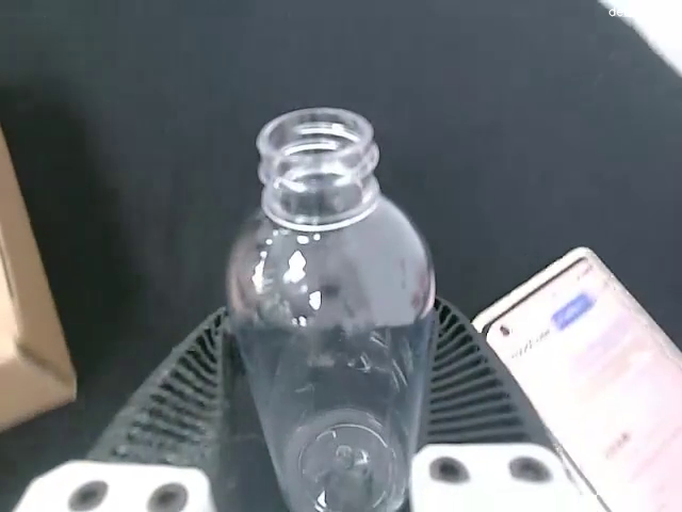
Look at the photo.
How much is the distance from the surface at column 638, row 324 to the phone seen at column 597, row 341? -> Approx. 0.9 in
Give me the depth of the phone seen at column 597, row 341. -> Approx. 7.9 in
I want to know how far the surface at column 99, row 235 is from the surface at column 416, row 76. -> Approx. 6.9 in
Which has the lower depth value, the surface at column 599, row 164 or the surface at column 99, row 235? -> The surface at column 99, row 235
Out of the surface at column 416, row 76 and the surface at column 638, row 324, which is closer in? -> The surface at column 638, row 324
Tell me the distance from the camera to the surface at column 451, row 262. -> Approx. 8.4 in
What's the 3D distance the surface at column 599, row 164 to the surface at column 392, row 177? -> Approx. 4.2 in
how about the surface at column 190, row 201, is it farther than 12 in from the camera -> Nope
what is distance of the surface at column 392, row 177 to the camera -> Approx. 9.0 in
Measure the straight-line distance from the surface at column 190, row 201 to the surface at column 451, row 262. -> Approx. 4.6 in
